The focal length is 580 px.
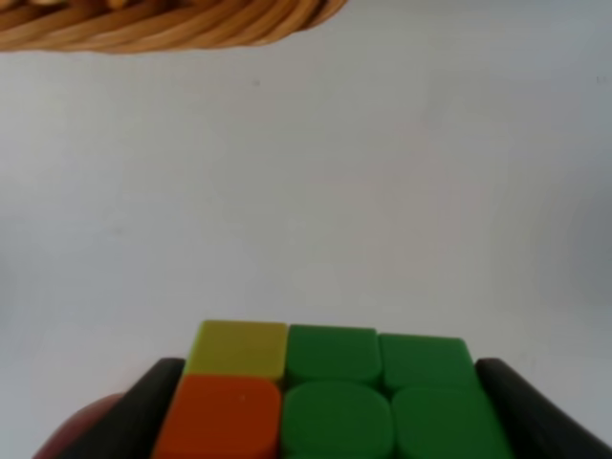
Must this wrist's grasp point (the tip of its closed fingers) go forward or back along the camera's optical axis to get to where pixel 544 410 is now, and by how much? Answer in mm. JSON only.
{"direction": "back", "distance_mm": 26}

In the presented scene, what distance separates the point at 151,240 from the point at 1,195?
6.4 centimetres

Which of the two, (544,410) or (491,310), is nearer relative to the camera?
(544,410)

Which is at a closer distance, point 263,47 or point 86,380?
point 263,47

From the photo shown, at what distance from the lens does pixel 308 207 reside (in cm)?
22.5

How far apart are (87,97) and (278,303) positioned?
0.111 m

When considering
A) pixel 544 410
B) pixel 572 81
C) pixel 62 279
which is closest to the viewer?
pixel 544 410

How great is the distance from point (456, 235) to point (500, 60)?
66 mm

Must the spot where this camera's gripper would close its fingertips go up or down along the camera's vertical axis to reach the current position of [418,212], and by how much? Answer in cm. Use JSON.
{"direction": "up", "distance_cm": 3.7}

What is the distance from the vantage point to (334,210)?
225 millimetres

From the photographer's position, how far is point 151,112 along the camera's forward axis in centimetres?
22.0

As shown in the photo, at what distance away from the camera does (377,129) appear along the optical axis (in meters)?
0.214

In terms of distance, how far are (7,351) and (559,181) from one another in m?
0.248

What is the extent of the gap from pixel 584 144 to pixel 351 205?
8.5 cm

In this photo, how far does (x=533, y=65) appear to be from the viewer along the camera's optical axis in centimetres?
20.2

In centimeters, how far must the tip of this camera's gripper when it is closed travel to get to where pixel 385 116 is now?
11.9

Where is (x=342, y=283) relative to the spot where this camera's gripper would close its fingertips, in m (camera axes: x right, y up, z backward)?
(0.012, 0.008, -0.120)

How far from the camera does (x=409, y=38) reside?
0.203m

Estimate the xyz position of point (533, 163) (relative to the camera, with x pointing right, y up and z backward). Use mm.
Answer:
(82, 25, -213)

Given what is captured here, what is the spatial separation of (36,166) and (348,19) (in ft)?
0.443

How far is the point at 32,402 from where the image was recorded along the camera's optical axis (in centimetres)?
28.0

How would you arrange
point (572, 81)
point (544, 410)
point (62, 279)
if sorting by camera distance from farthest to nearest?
point (62, 279) → point (572, 81) → point (544, 410)

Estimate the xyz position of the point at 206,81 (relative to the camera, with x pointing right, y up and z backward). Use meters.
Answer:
(-0.037, 0.055, -0.214)

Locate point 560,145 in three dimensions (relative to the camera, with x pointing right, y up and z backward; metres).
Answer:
(0.090, 0.030, -0.210)

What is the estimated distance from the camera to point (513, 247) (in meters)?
0.227

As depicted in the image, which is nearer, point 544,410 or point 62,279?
point 544,410

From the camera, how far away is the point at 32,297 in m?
0.259
